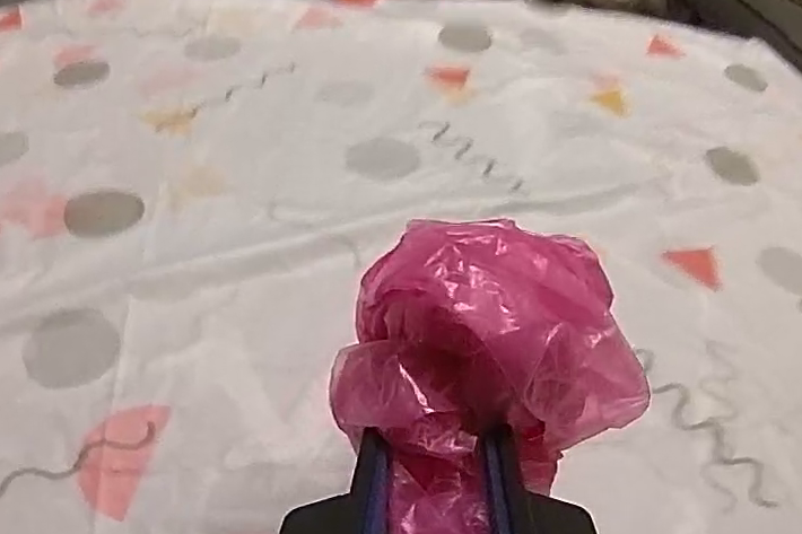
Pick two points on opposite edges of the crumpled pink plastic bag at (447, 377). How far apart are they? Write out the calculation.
Real span: about 4.7 cm
Edges: (356, 313), (561, 458)
Span in pixels = sqrt((561 - 356)^2 + (458 - 313)^2) = 251 px
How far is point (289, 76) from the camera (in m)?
0.345
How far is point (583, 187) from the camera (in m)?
0.297
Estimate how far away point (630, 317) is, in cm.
23.9
